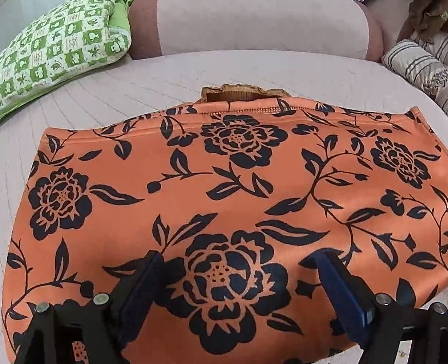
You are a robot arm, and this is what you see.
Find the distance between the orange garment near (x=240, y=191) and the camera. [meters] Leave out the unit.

0.157

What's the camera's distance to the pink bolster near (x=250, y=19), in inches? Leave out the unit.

18.0

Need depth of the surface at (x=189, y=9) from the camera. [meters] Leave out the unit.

0.432

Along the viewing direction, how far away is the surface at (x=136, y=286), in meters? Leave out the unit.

0.081

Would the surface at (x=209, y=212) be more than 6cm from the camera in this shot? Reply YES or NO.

YES

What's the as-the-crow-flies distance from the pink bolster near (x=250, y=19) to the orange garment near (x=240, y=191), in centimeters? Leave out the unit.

52.1

